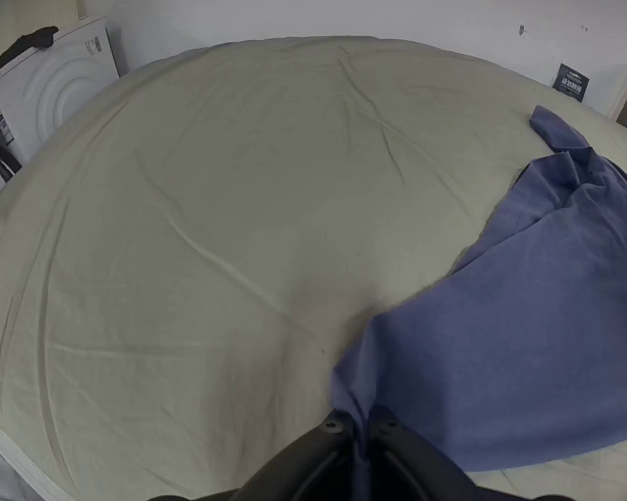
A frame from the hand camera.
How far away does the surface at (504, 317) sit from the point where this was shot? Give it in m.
~0.144 m.
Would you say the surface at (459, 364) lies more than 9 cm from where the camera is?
Yes.
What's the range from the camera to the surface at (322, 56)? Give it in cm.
~47.9 cm.
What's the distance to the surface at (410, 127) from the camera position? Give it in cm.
~26.0 cm.
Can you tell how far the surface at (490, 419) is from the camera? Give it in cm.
~11.1 cm.
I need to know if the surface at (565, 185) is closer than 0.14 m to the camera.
No.
